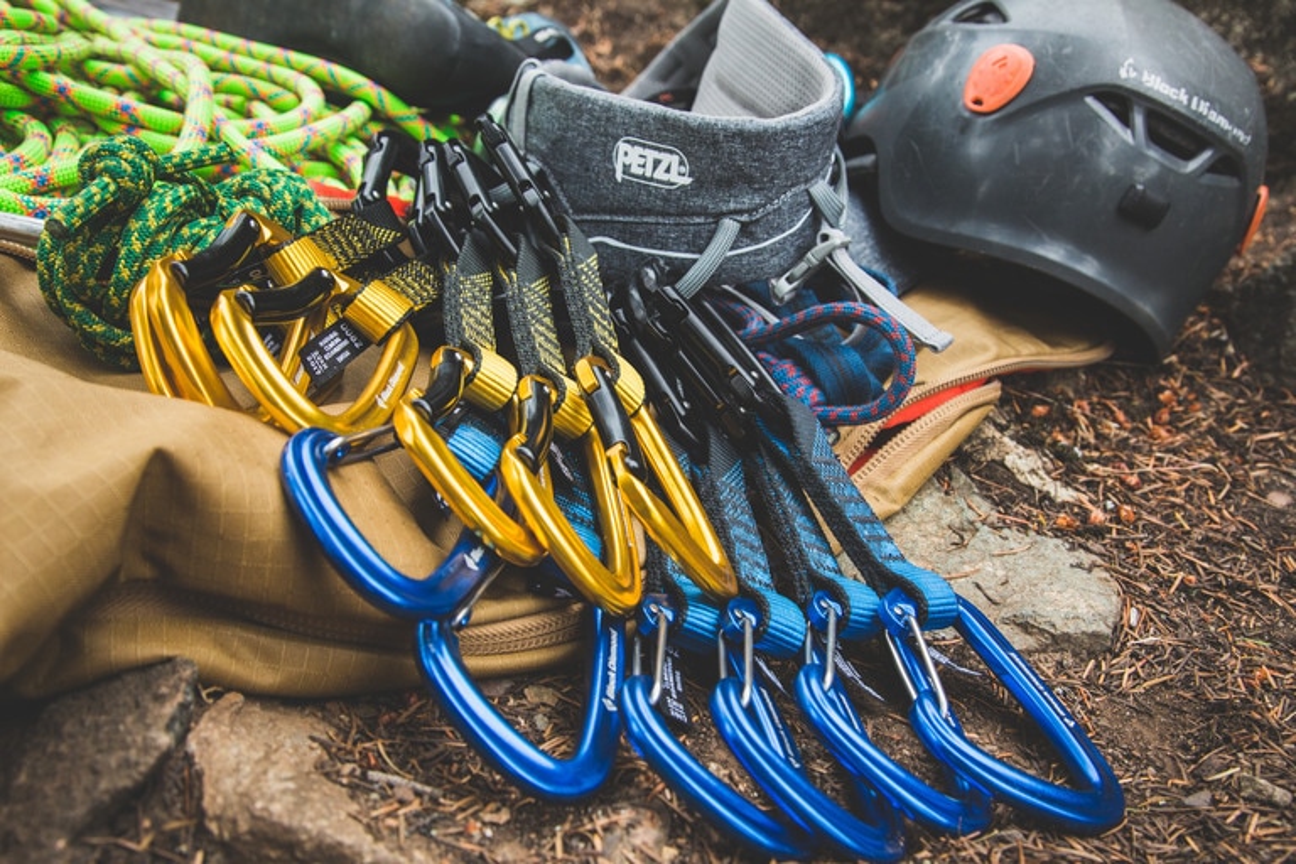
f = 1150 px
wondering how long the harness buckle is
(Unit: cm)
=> The maximum extent of the harness buckle is roughly 4.4 centimetres.
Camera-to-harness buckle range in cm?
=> The camera sees the harness buckle at a depth of 51.0 centimetres.
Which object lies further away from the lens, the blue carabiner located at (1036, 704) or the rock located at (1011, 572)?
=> Between the blue carabiner located at (1036, 704) and the rock located at (1011, 572), the object deeper in the scene is the rock.
